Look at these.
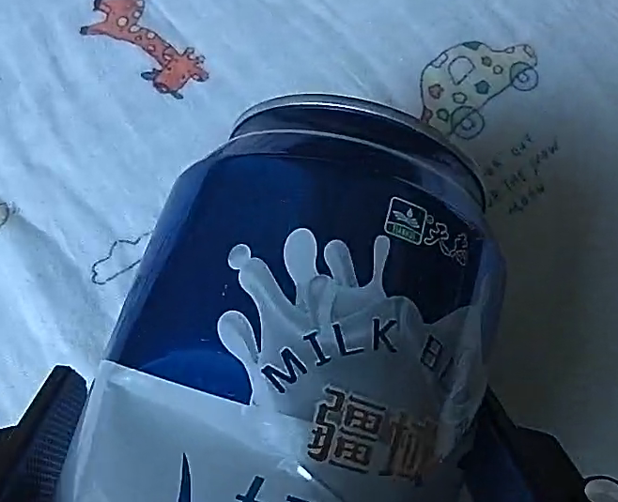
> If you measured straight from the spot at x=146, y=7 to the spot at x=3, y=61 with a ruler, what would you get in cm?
4.9 centimeters
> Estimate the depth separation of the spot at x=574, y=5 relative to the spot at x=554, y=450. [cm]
9.1 centimeters
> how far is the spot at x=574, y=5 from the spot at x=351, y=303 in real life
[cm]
16.3 centimeters
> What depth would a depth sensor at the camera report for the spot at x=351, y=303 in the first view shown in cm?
8.2 centimeters
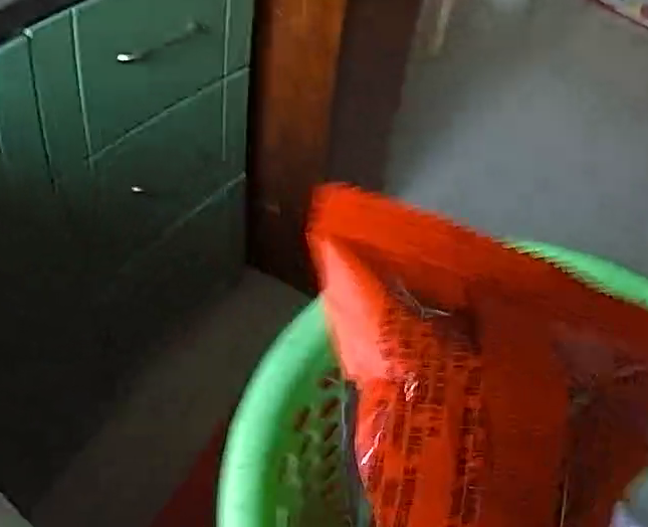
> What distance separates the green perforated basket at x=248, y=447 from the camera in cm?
20.7 centimeters
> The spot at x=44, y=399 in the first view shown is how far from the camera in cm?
9.3 centimeters
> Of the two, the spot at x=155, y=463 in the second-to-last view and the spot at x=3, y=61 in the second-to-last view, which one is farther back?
the spot at x=3, y=61 in the second-to-last view
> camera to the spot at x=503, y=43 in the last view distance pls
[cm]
251.7 centimeters
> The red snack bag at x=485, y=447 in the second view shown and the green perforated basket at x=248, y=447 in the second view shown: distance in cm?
11.9 centimeters
